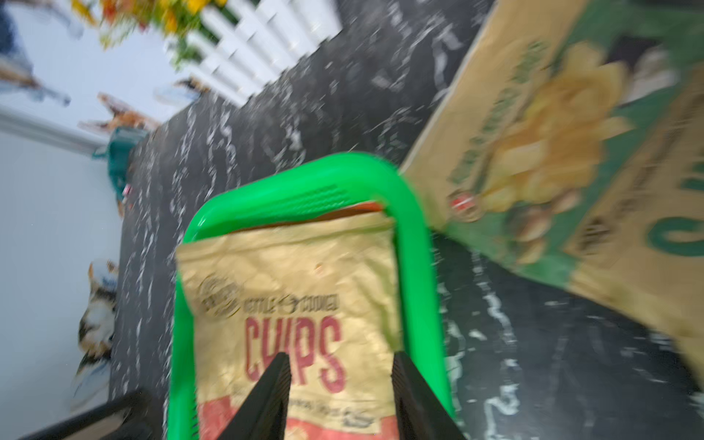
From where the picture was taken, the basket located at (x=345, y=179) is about 19.7 centimeters away.
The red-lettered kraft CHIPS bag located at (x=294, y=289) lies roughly 14.3 centimeters from the fingertips.
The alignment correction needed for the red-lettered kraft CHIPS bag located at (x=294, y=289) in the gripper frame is 4.6 centimeters to the left and 6.7 centimeters down.
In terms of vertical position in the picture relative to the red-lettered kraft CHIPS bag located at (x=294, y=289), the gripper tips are further down.
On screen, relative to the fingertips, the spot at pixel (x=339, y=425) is lower.
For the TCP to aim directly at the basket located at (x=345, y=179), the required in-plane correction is 0.2 centimeters to the right and 2.9 centimeters up.
